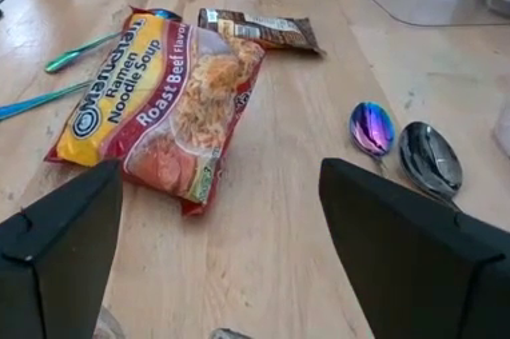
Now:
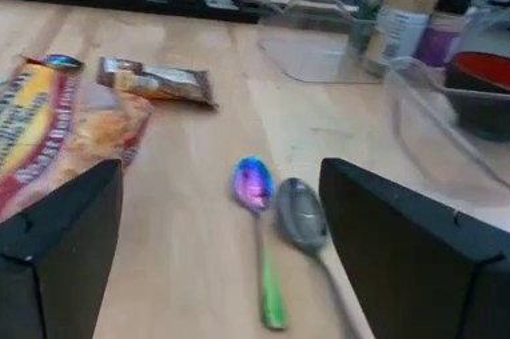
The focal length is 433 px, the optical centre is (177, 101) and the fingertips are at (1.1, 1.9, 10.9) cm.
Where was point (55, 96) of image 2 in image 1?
[168, 43]
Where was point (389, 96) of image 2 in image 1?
out of view
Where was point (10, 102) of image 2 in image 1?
[125, 50]
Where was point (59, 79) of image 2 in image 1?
[170, 27]
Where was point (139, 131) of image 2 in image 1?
[252, 75]
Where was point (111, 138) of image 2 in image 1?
[225, 82]
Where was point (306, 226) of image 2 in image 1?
[433, 171]
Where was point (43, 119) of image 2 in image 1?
[158, 65]
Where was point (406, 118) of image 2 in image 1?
out of view
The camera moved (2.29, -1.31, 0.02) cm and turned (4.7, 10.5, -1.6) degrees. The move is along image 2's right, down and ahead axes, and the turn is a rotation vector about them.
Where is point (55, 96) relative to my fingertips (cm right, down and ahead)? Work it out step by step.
Match in image 1: (168, 43)
Lens distortion: small
With the camera's turn undone = (168, 43) rotated by (-4.7, -10.5, 1.6) degrees = (89, 77)
Parallax in x = 89 - 55 = 34 px
Pixels from centre = 89 - 177 = -88 px
Depth = (focal length * move right - pixels from centre * move ahead) / parallax = (433 * 2.29 - (-88) * 0.02) / 34 = (991.57 - (-1.76)) / 34 = 993.33 / 34 = 29.2 cm
Right of the camera = (x - centre x) * depth / focal length = (55 - 177) * 29.2 / 433 = -8.2 cm
Down from the camera = (y - centre y) * depth / focal length = (96 - 101) * 29.2 / 433 = -0.3 cm
Offset = (right, down, depth) - fingertips = (-8.2, -0.3, 29.2) - (1.1, 1.9, 10.9) = (-9.3, -2.2, 18.3) cm
Between the fingers? no
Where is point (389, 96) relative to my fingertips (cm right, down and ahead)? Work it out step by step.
Match in image 1: out of view, so can't triangulate
Depth by eye: about 29.8 cm
Right of the camera = (x - centre x) * depth / focal length = (389 - 177) * 29.8 / 433 = 14.6 cm
Down from the camera = (y - centre y) * depth / focal length = (96 - 101) * 29.8 / 433 = -0.3 cm
Offset = (right, down, depth) - fingertips = (14.6, -0.3, 29.8) - (1.1, 1.9, 10.9) = (13.5, -2.2, 18.9) cm
Between the fingers? no
